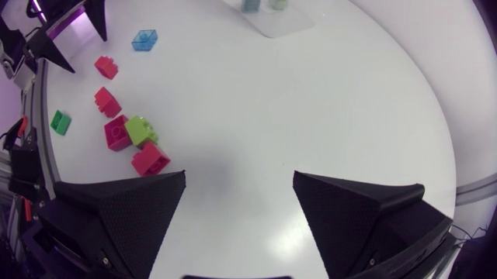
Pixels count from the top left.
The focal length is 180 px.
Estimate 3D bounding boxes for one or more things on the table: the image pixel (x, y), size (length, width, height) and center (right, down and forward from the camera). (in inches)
- lime green toy brick: [140, 131]; [1.3, 1.0, 1.2]; [-4.6, -0.2, 6.8] in

